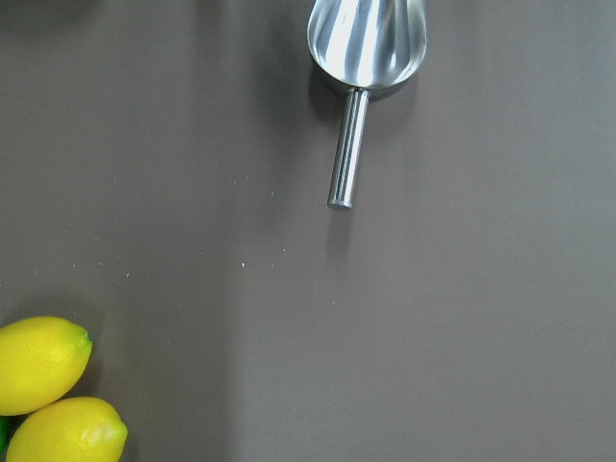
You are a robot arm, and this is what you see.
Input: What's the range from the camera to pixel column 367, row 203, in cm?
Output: It's 38.8 cm away.
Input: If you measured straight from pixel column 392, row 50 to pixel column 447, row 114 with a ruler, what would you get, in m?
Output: approx 0.075 m
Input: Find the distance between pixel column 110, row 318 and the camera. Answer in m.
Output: It's 0.376 m away.
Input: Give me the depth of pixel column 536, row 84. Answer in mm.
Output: 399 mm from the camera.
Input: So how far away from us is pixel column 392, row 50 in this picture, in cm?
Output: I'd estimate 36.9 cm.
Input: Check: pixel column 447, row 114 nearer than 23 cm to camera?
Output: No.
